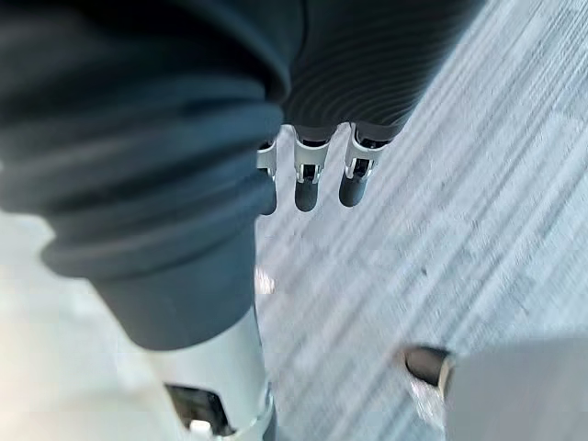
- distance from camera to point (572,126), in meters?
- approximately 0.522 meters
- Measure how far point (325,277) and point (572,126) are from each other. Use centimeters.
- approximately 55.6 centimeters
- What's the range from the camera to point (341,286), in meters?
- approximately 0.588 meters
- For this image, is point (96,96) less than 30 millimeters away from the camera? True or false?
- false
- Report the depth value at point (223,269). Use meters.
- approximately 0.068 meters
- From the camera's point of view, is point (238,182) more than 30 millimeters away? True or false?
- true
